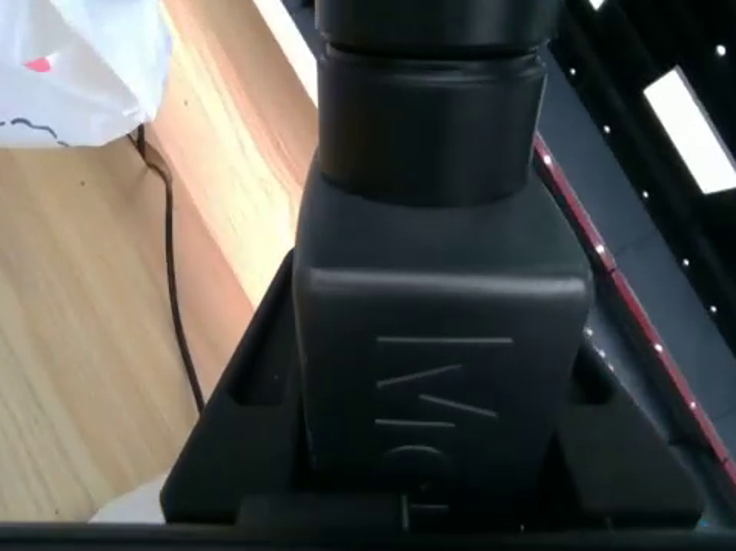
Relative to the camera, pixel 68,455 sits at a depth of 19.5cm.
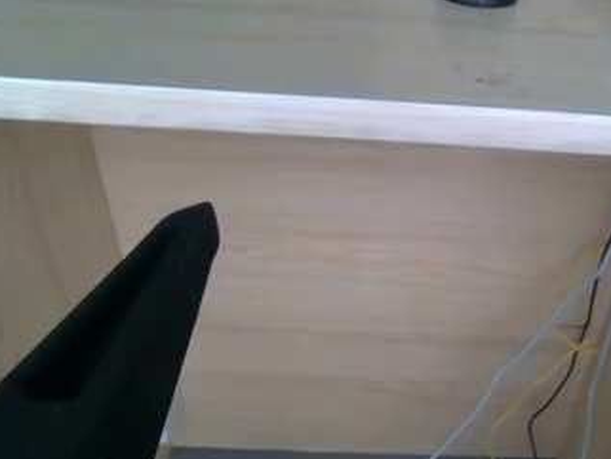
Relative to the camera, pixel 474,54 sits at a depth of 30.4cm.
